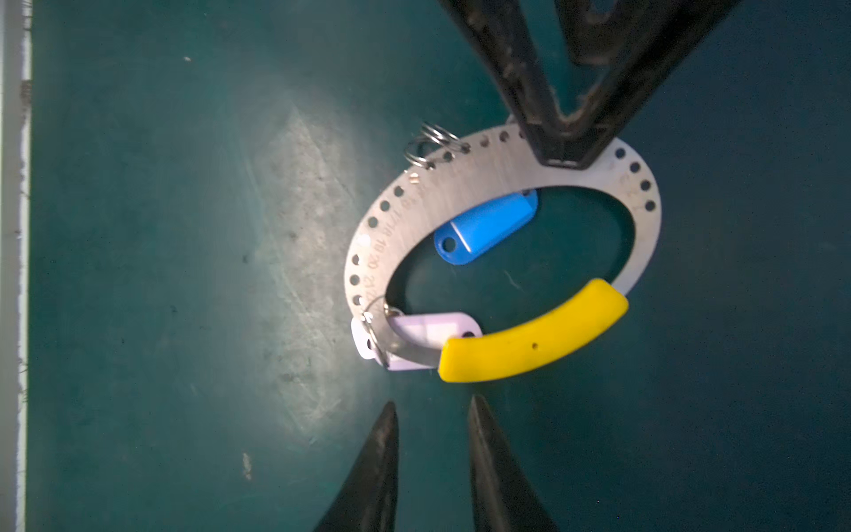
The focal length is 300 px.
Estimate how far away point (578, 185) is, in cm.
13.0
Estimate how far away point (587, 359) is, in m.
0.13
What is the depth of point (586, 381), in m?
0.13
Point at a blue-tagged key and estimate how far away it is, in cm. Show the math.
Location: (468, 235)
Edge pixels: (439, 254), (537, 196)
Apparent span = sqrt((537 - 439)^2 + (254 - 196)^2) = 114 px
Physical span: about 4.7 cm
Depth = focal length * physical span / apparent span = 300 * 4.7 / 114 = 12.4 cm
